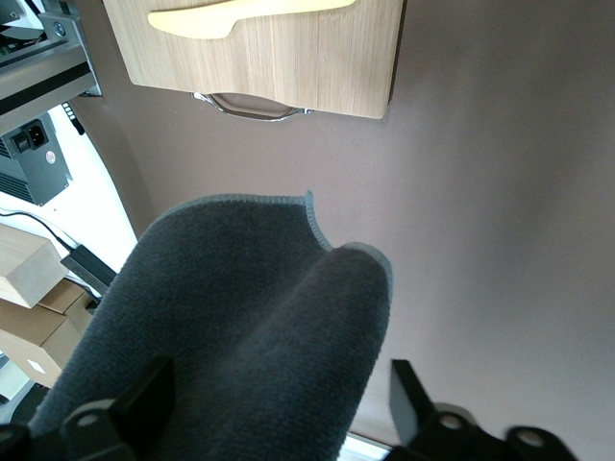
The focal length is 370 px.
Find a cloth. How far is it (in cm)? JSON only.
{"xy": [270, 317], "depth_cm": 15.8}
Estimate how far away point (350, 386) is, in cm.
13.7
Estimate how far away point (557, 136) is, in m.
0.27
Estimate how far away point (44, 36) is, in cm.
36.1
